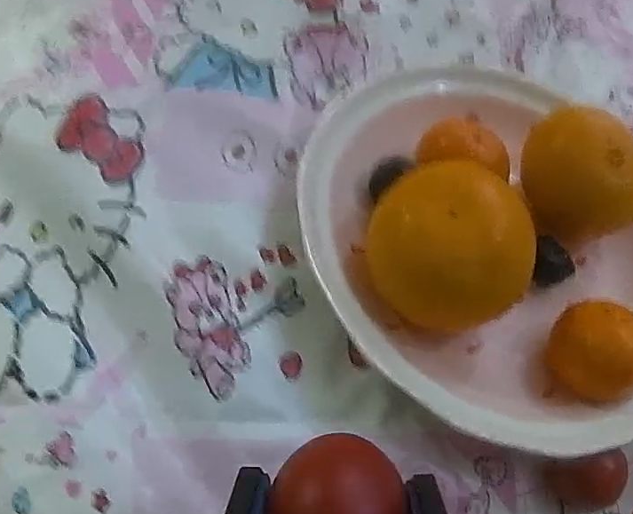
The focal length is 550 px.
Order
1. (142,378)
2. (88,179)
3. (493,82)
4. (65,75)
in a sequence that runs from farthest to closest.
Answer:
(493,82), (65,75), (88,179), (142,378)

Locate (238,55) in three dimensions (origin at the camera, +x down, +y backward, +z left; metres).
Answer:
(-0.102, -0.261, 0.039)

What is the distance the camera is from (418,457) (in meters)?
0.189

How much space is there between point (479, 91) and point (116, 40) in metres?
0.184

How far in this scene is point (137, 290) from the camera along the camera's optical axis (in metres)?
0.194

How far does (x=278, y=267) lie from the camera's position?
0.693 ft

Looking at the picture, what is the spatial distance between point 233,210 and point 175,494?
0.111m

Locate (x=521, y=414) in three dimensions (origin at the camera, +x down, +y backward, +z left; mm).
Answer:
(57, -189, -77)

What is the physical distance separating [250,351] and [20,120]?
146mm

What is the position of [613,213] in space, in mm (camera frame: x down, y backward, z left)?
(-24, -219, -131)

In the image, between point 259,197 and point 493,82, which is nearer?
point 259,197

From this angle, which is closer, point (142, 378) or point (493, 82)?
point (142, 378)

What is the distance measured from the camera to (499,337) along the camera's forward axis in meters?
0.219

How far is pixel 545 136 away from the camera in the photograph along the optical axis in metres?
0.230

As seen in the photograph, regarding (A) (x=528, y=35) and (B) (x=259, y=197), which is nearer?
(B) (x=259, y=197)

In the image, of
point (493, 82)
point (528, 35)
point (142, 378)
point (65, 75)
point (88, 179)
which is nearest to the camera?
point (142, 378)

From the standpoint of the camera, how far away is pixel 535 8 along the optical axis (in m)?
0.307

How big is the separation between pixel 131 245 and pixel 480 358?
144 millimetres

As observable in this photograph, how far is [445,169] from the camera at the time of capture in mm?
196

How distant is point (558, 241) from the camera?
0.247 meters

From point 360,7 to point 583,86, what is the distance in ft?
0.462

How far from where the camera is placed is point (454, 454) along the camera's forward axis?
0.191 metres

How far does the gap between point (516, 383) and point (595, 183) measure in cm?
9.4
